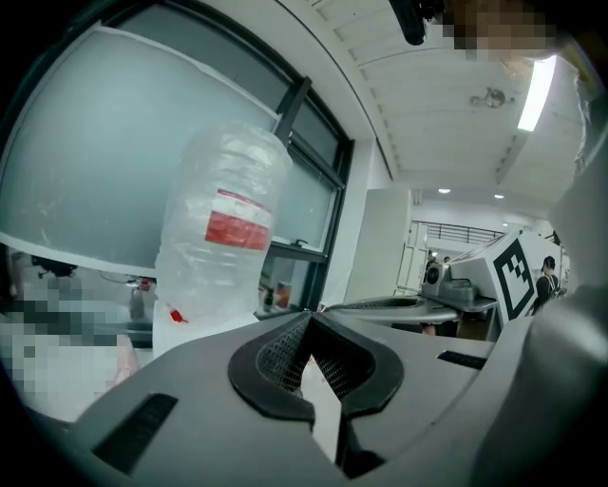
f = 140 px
(1) Tell me: point (398, 155) or point (289, 201), which is nearer the camera?
Solution: Point (289, 201) is in front.
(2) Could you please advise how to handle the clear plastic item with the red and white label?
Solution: Please grip it gently, as the thin plastic looks easy to crush.
(3) Which is nearer to us in this shot, the spot at (223, 239) or point (373, 260)?
Solution: That's the spot at (223, 239).
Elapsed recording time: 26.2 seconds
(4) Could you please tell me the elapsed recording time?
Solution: The elapsed recording time is 26.2 seconds.
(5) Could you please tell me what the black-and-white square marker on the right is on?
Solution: The marker is on the side of a white, box-like object.
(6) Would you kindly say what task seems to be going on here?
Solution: Handling a clear plastic package
